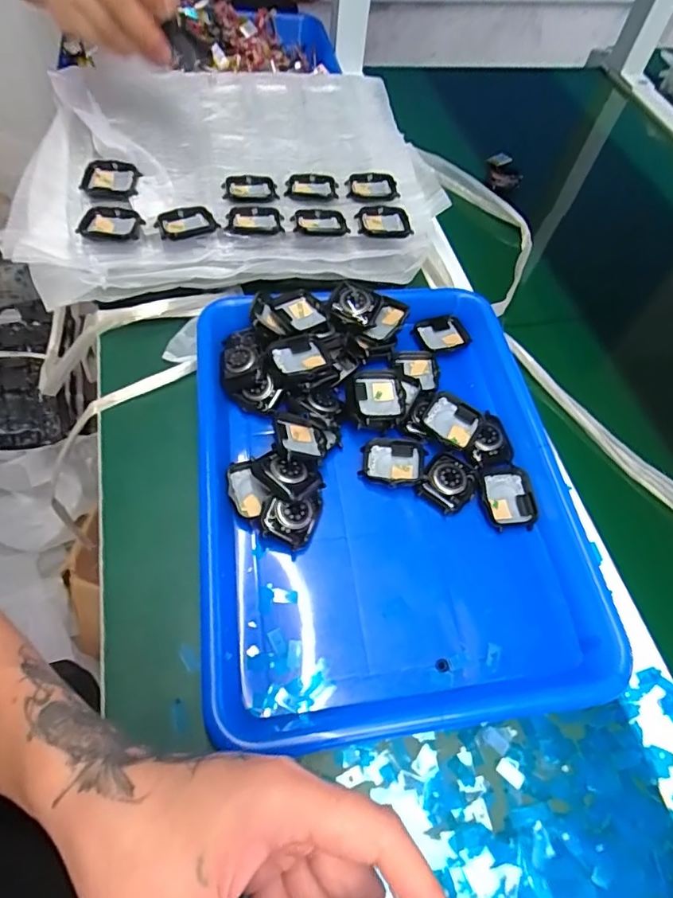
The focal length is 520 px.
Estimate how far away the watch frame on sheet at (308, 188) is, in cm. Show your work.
Endpoints: (285, 185), (338, 187)
Physical size ≈ 4.8 cm
Size in the image = sqrt((338 - 285)^2 + (187 - 185)^2) = 53 px
Distance from the camera = focal length * physical size / size in the image = 520 * 4.8 / 53 = 47.1 cm
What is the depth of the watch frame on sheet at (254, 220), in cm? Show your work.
Endpoints: (226, 229), (283, 229)
Physical size ≈ 4.9 cm
Size in the image = 283 - 226 = 57 px
Distance from the camera = focal length * physical size / size in the image = 520 * 4.9 / 57 = 44.7 cm
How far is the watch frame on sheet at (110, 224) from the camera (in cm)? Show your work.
Endpoints: (81, 220), (143, 224)
Physical size ≈ 5.1 cm
Size in the image = sqrt((143 - 81)^2 + (224 - 220)^2) = 62 px
Distance from the camera = focal length * physical size / size in the image = 520 * 5.1 / 62 = 42.8 cm
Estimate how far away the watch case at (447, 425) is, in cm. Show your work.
Endpoints: (425, 407), (475, 435)
Physical size ≈ 4.3 cm
Size in the image = sqrt((475 - 425)^2 + (435 - 407)^2) = 57 px
Distance from the camera = focal length * physical size / size in the image = 520 * 4.3 / 57 = 39.2 cm
